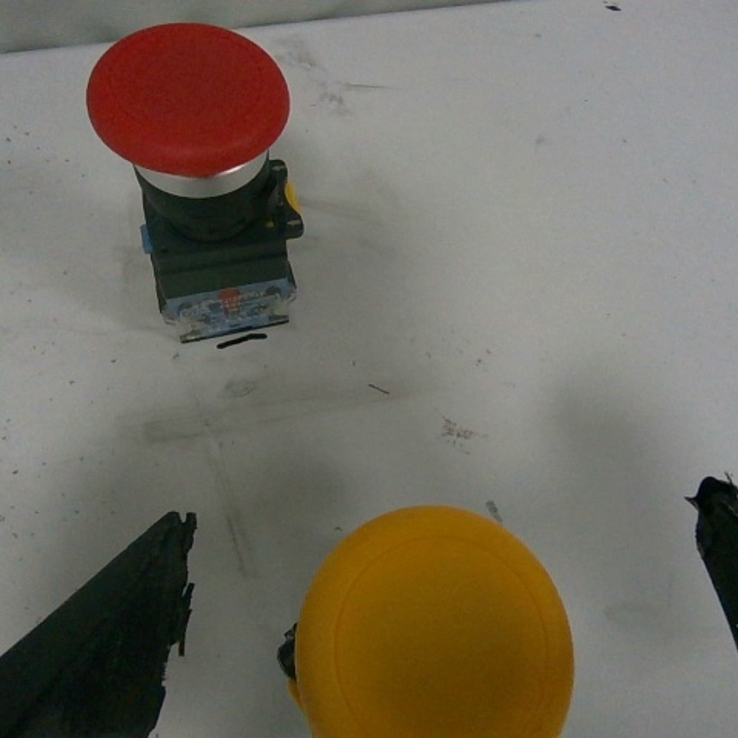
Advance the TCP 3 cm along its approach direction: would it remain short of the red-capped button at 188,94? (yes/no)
yes

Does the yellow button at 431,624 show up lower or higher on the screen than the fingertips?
In the picture, the yellow button at 431,624 appears lower than the fingertips.

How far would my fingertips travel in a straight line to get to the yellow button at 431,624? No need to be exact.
0.02 m in a straight line.

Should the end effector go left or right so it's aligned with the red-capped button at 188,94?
Left, judging by the image.

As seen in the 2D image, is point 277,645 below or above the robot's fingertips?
In the 2D image, point 277,645 is below the robot's fingertips.

